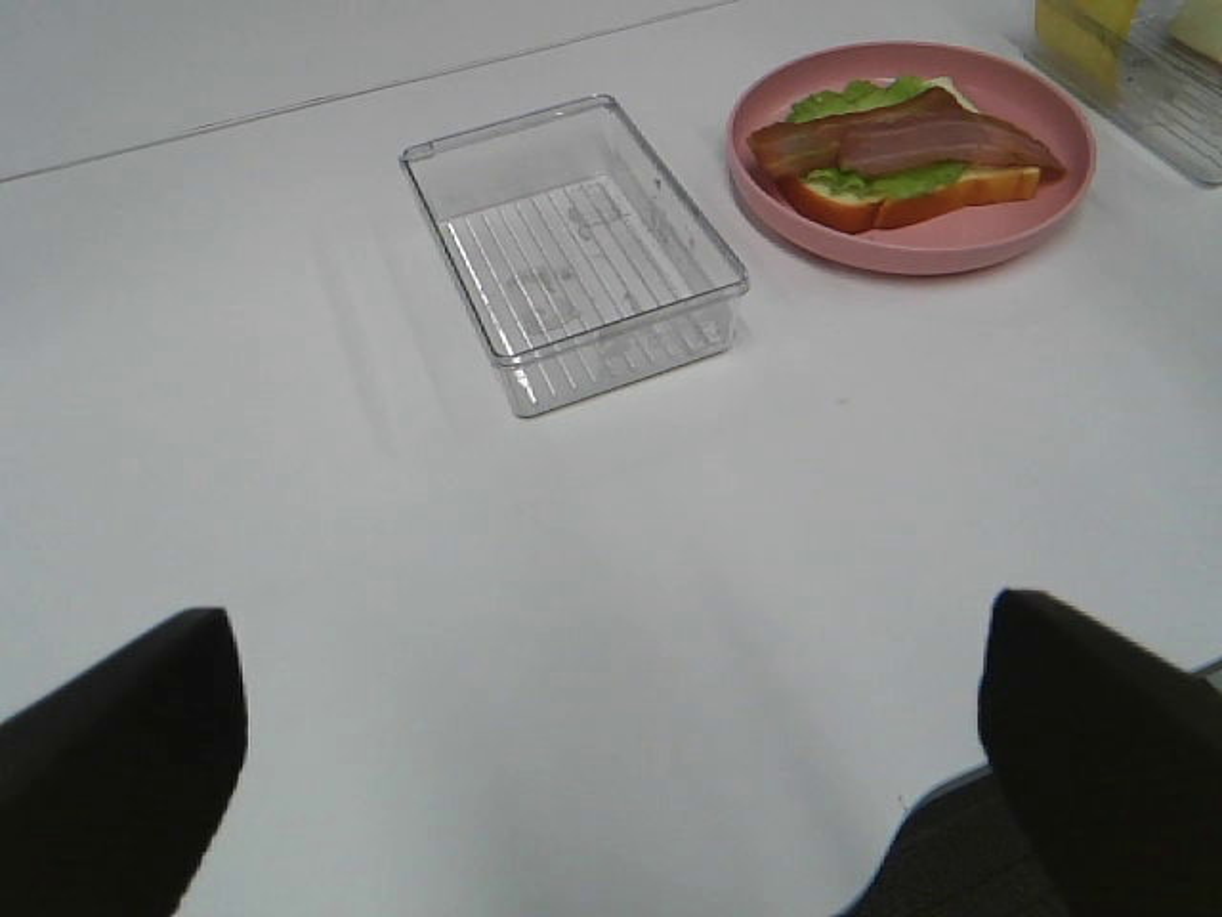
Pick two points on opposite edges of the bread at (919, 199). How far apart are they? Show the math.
Real span ≈ 13.9 cm
Edge pixels: (792, 207), (1034, 192)
Apparent span = √((1034 - 792)² + (207 - 192)²) = 242 px
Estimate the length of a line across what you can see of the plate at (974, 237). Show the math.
Real span ≈ 20.6 cm
Edge pixels: (728, 158), (1095, 158)
Apparent span = 1095 - 728 = 367 px
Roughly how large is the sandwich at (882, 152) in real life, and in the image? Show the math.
Real span ≈ 14.4 cm
Edge pixels: (771, 177), (1012, 124)
Apparent span = √((1012 - 771)² + (177 - 124)²) = 247 px
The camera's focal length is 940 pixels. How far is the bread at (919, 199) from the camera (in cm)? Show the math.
Depth = focal length · real span / apparent span = 940 · 13.9 / 242 = 54.0 cm
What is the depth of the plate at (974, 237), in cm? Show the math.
Depth = focal length · real span / apparent span = 940 · 20.6 / 367 = 52.8 cm
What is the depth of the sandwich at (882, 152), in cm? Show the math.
Depth = focal length · real span / apparent span = 940 · 14.4 / 247 = 54.8 cm
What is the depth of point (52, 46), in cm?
75.2
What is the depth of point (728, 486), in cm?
43.9
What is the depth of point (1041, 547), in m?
0.409
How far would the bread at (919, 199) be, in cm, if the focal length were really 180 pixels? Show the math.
Depth = focal length · real span / apparent span = 180 · 13.9 / 242 = 10.3 cm
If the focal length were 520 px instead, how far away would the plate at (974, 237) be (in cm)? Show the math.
Depth = focal length · real span / apparent span = 520 · 20.6 / 367 = 29.2 cm
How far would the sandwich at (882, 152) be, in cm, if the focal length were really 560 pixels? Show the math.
Depth = focal length · real span / apparent span = 560 · 14.4 / 247 = 32.6 cm
